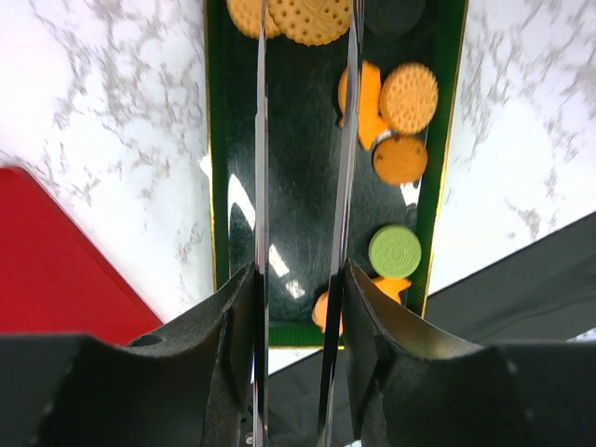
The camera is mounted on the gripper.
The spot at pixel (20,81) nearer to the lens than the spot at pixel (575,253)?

yep

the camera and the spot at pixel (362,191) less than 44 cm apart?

yep

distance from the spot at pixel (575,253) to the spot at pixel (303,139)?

27.2 cm

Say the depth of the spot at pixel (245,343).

10.5 cm

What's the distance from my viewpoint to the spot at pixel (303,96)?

28.1 cm

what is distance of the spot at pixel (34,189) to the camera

29.0 cm

